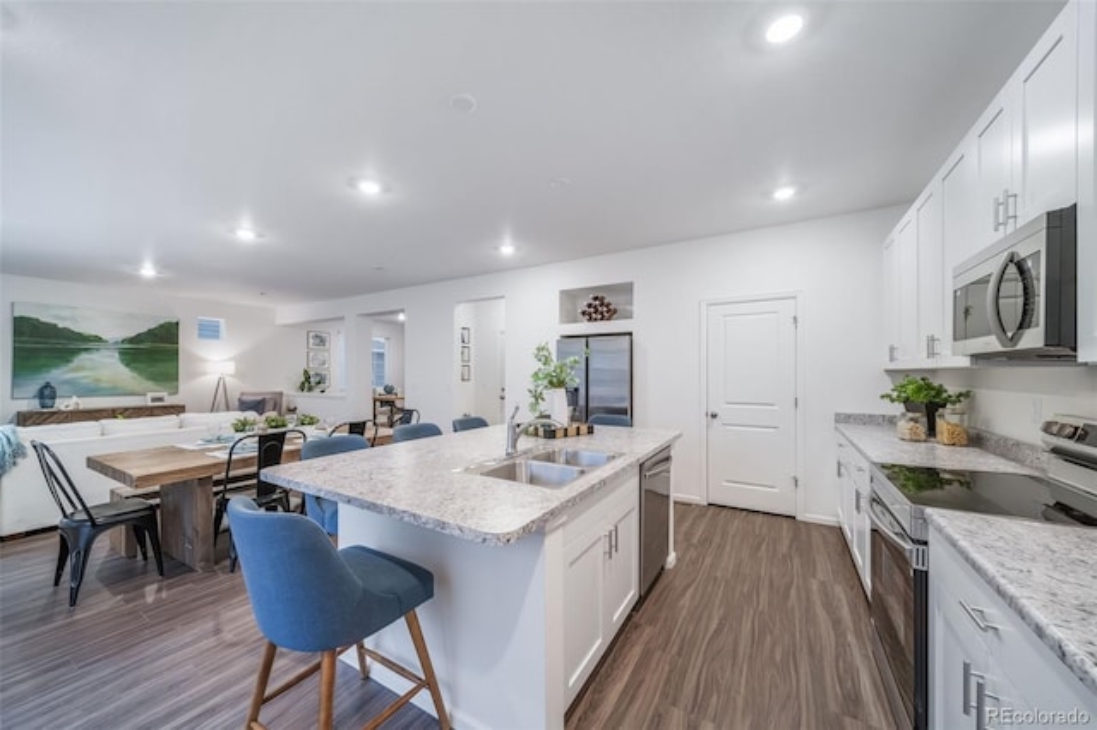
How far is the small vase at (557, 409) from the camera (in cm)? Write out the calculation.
Opposite edges: (556, 387), (562, 426)
True size ≈ 28.0 cm
Size in the image = √((562 - 556)² + (426 - 387)²) = 39 px
Focal length ≈ 400 px
Depth = focal length · true size / size in the image = 400 · 28.0 / 39 = 287.2 cm
